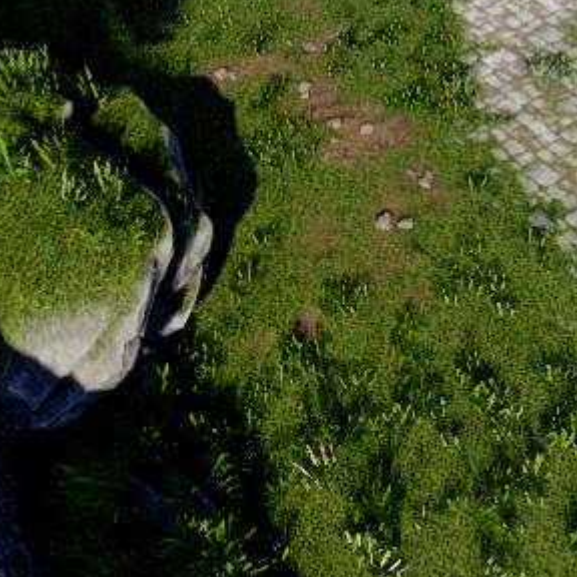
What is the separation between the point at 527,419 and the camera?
31.5 ft

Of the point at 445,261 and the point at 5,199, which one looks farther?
the point at 445,261

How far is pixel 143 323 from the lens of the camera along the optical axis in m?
7.77

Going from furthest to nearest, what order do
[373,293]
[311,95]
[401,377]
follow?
[311,95] > [373,293] > [401,377]

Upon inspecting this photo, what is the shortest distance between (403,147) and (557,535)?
688 cm

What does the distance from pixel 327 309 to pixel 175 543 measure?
449 cm

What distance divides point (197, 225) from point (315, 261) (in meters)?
2.88

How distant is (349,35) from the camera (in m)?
14.4

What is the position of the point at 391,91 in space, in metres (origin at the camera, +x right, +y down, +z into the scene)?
(2.03, -4.10, 13.30)

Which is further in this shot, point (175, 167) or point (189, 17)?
point (189, 17)

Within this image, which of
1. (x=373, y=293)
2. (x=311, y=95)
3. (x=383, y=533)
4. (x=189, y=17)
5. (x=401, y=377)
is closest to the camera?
(x=383, y=533)

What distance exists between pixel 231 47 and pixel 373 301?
749cm

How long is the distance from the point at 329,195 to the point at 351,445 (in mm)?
4639

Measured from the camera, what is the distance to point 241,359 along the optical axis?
10318 mm

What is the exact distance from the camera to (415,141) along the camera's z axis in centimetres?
1251

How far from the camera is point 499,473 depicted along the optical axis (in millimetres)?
9243

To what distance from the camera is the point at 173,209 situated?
8.69 metres

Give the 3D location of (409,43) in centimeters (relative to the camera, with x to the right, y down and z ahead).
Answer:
(254, -539, 1406)

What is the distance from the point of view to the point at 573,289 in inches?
419

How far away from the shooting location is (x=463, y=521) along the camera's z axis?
29.3 feet

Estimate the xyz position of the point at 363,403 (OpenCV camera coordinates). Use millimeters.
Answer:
(1013, 1634, 9838)

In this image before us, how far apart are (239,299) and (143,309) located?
3.35 meters
